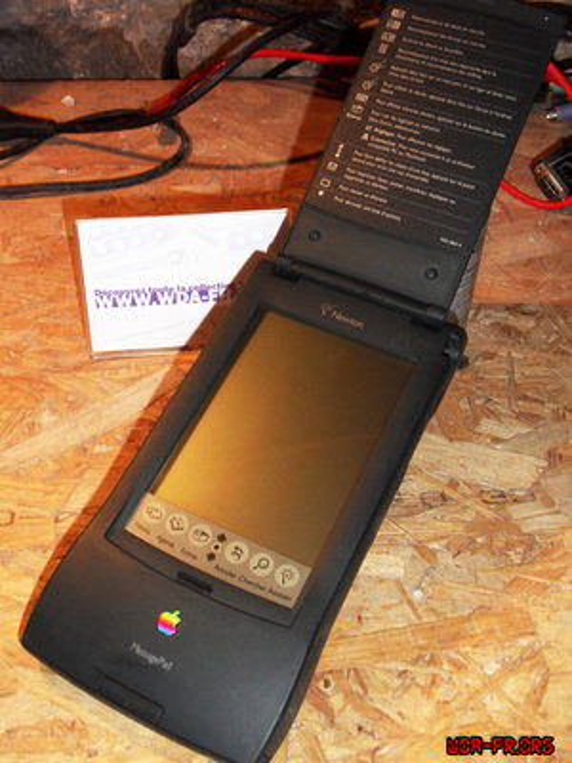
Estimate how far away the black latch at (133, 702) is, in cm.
33.8
